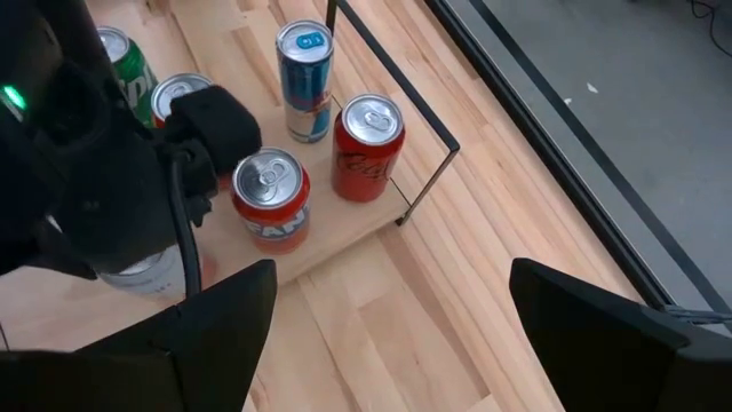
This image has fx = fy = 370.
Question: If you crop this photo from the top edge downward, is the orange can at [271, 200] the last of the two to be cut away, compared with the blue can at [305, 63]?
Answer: yes

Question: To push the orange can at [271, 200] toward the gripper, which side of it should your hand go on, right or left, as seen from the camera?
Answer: left

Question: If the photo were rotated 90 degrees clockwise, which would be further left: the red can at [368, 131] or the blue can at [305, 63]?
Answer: the red can

